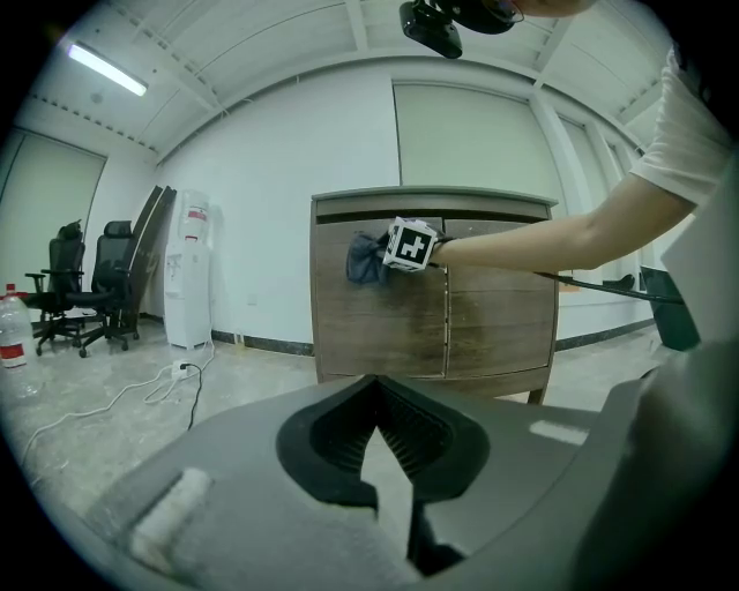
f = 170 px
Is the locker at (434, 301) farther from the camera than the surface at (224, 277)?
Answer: No
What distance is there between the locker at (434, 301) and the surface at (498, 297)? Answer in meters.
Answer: Roughly 0.184m.
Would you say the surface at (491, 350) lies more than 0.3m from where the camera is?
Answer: Yes
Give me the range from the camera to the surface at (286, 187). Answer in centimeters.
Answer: Depth: 107.2cm.
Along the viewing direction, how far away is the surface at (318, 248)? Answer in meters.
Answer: About 0.479m from the camera.
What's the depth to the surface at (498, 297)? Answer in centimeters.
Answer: 41.6cm.
